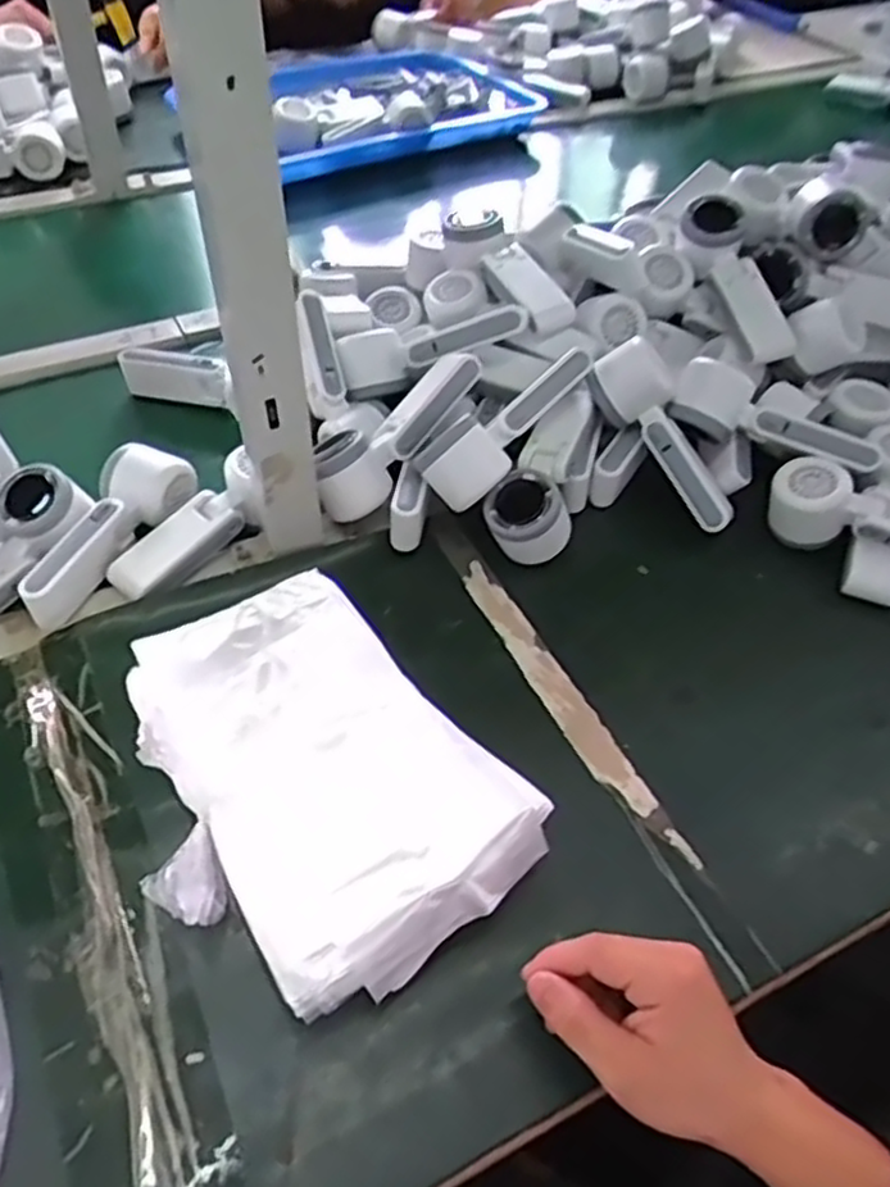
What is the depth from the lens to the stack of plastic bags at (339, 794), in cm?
50.7
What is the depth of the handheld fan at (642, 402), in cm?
68.5
